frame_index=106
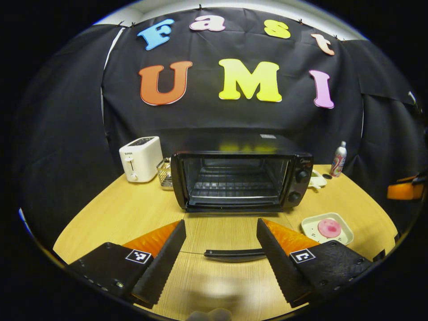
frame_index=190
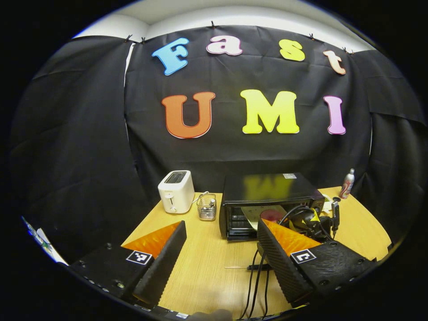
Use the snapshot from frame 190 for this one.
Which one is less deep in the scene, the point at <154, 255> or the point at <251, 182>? The point at <154, 255>
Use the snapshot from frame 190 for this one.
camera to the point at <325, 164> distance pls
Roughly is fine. 75 cm
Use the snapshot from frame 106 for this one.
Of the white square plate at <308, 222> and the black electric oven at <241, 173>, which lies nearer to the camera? The white square plate
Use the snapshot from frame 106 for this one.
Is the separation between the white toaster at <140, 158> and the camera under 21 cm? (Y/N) N
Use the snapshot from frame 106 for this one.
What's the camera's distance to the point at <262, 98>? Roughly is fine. 68 cm
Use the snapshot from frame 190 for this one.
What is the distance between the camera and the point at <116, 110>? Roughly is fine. 68 cm
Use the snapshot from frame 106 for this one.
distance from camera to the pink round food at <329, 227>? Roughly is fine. 25 cm
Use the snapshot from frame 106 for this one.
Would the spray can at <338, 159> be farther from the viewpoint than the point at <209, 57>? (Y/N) N
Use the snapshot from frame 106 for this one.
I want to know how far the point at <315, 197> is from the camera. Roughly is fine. 39 cm
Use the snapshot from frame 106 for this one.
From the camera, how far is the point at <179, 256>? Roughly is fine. 24 cm
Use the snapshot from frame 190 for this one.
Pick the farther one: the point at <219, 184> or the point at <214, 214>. The point at <219, 184>
